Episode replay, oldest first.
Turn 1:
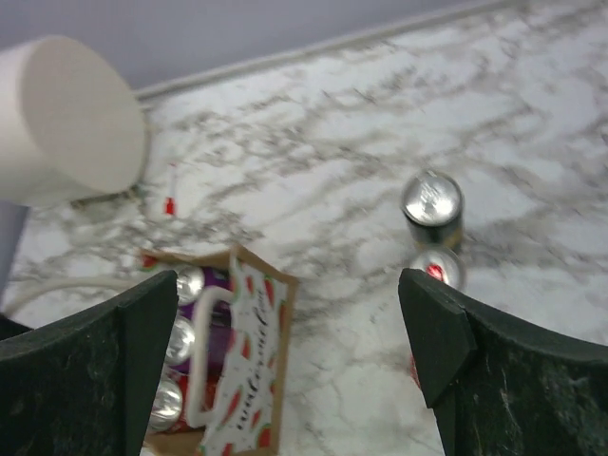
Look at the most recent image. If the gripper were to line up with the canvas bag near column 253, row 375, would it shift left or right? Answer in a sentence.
The side of the gripper that the canvas bag near column 253, row 375 is on is the left.
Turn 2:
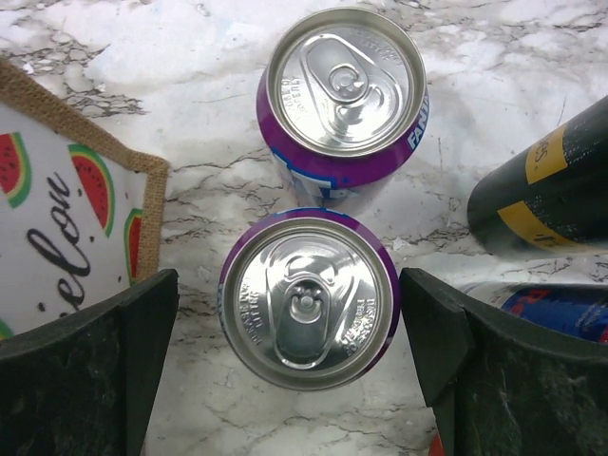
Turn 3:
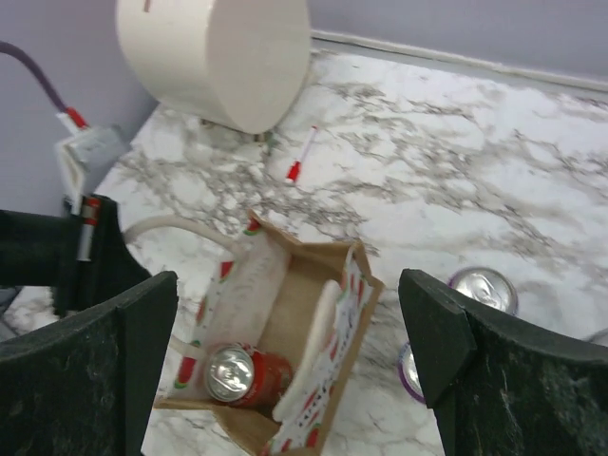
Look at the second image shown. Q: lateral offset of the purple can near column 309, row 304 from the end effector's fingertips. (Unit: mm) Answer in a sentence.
The arm's lateral step to align the jaws with the purple can near column 309, row 304 is 8 millimeters right.
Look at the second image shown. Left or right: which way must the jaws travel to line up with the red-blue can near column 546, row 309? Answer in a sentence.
The lateral correction needed for the red-blue can near column 546, row 309 is to the right.
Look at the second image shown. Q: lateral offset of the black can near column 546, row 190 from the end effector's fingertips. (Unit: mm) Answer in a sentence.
Taken left-right from the claw, the black can near column 546, row 190 is located 100 millimeters right.
